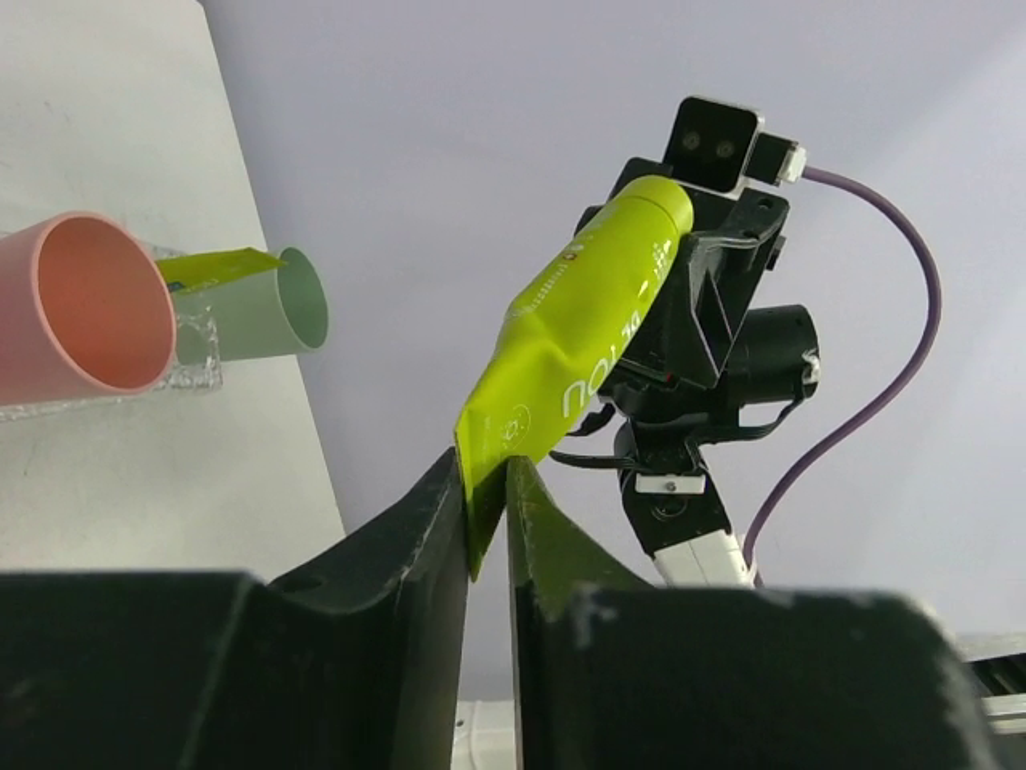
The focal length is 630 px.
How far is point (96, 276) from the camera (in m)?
0.328
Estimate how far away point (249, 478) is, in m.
0.611
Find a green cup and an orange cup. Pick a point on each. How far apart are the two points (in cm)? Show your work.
Green cup: at (268, 313), depth ~ 46.4 cm
Orange cup: at (87, 312), depth ~ 33.5 cm
Difference in the image plane ~ 5.1 cm
Depth difference = 46.4 - 33.5 = 12.9 cm
Distance = sqrt(difference in the image plane**2 + depth difference**2) = sqrt(5.1**2 + 12.9**2) = 13.9 cm
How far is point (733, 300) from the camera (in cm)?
28.0
